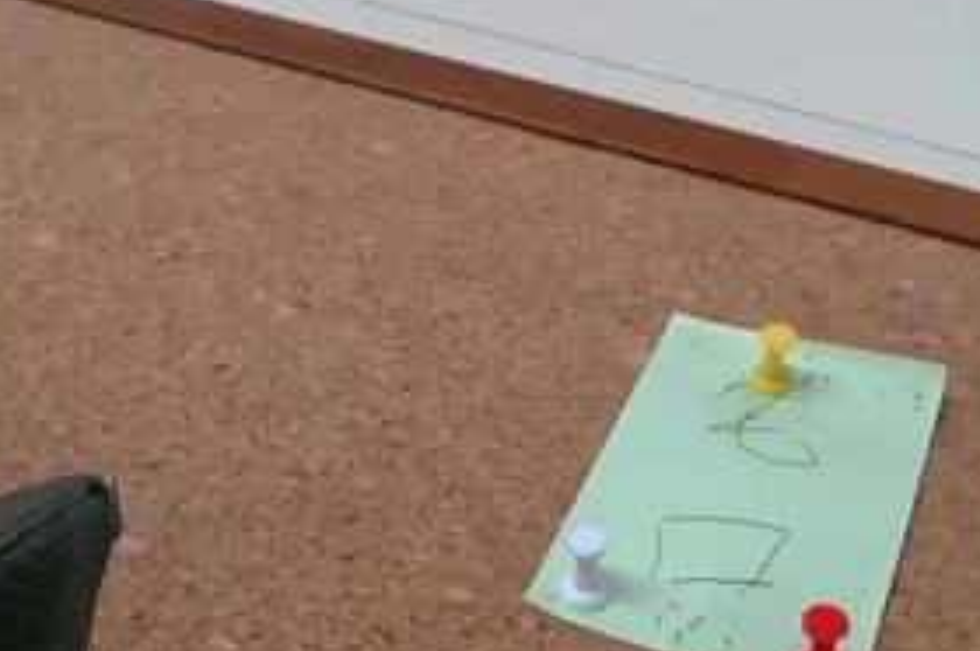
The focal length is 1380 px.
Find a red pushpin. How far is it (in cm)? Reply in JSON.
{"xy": [817, 649], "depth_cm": 19.2}
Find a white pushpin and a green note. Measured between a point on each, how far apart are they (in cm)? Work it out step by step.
White pushpin: pixel (582, 568), depth ≈ 20.5 cm
Green note: pixel (743, 502), depth ≈ 22.3 cm
Offset in the image plane ≈ 2.9 cm
Depth offset = 22.3 - 20.5 = 1.8 cm
Total distance = sqrt(offset in the image plane^2 + depth offset^2) = sqrt(2.9^2 + 1.8^2) = 3.4 cm
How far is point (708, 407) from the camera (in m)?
0.241
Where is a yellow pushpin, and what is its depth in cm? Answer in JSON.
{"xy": [775, 355], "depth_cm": 24.1}
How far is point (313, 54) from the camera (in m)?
0.328
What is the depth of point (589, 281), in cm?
26.7
